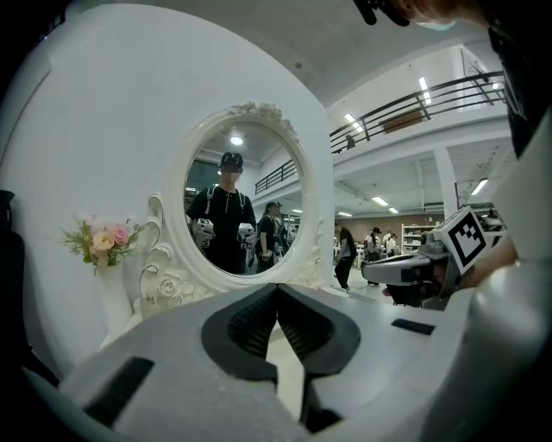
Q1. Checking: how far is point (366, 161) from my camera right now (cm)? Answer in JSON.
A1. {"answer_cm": 221.8}

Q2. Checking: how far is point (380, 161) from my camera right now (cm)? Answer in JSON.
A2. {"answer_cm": 196.2}

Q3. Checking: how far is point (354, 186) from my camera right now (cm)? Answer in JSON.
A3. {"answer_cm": 359.5}

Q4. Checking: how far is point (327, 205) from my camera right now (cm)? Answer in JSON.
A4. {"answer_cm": 64.0}

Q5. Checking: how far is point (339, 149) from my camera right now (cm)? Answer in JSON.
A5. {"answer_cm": 303.3}

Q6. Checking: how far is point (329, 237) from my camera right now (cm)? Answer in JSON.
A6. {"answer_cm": 63.6}

